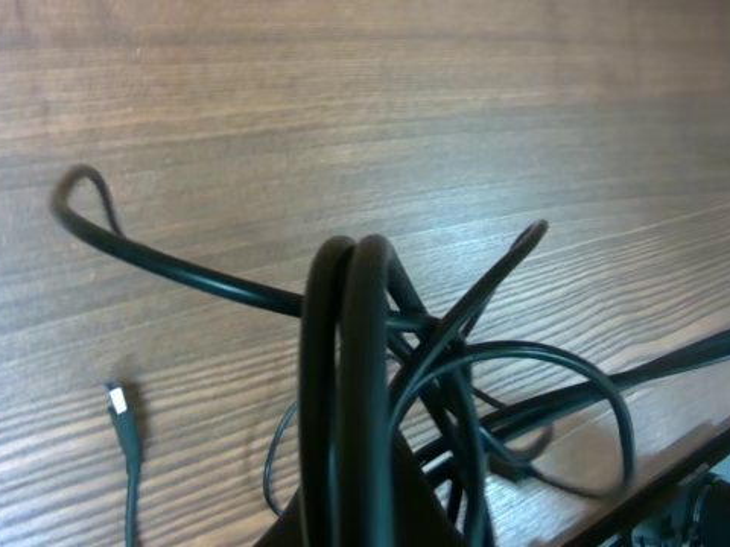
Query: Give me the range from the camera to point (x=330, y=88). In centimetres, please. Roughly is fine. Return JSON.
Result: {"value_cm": 31}
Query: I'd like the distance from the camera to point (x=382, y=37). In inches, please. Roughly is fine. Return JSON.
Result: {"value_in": 13}
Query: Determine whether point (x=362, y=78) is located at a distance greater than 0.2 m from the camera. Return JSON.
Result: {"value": true}
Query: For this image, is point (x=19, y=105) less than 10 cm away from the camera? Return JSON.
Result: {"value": false}
